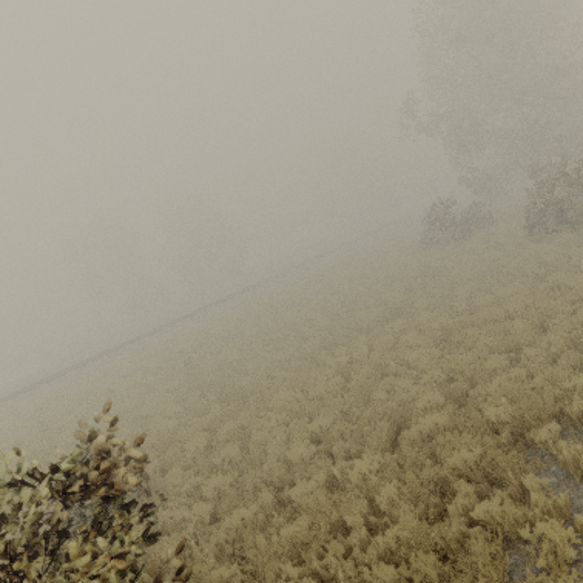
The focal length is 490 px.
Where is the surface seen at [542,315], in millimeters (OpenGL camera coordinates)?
(6591, -612, -12842)

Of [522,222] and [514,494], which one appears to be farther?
[522,222]

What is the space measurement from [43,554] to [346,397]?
8.03 metres

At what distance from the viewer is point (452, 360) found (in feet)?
37.5

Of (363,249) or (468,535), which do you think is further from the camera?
(363,249)

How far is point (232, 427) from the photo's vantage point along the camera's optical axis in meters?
12.9

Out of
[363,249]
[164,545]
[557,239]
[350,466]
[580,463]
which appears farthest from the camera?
[363,249]

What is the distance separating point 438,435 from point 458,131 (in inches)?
1276

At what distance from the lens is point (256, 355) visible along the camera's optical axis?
67.4 feet

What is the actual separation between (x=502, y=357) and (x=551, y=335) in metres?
2.03

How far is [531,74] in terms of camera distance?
3184 centimetres

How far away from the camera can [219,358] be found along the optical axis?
73.9ft

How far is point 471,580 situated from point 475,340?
309 inches

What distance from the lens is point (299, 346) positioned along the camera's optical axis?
1962cm

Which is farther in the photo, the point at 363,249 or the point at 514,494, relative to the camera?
the point at 363,249

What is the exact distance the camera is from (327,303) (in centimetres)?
2647

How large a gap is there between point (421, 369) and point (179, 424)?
321 inches

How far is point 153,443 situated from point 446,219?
22.3m

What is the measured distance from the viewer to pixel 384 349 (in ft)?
50.0

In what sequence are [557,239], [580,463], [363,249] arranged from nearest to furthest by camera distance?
[580,463] < [557,239] < [363,249]
